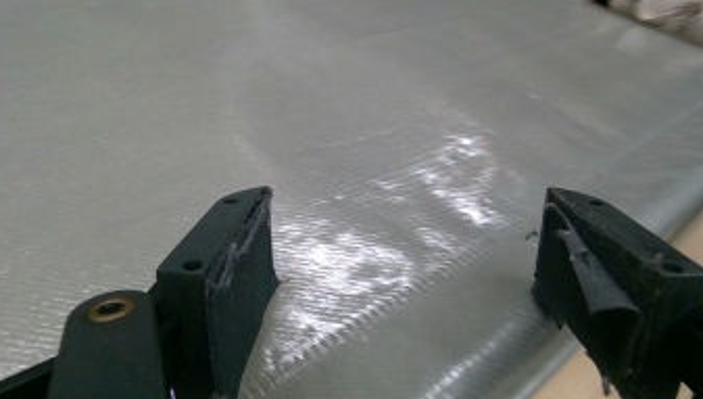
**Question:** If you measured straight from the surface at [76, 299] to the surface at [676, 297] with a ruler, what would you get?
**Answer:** 137 mm.

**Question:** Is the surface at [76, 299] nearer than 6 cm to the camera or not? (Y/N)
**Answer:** N.

